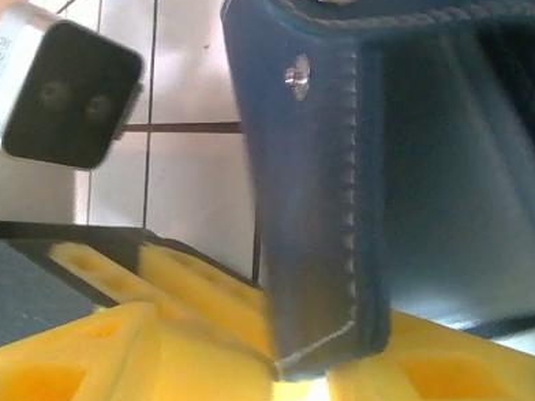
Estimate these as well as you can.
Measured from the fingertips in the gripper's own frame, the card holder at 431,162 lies 4 centimeters to the right, 2 centimeters up and 2 centimeters forward.
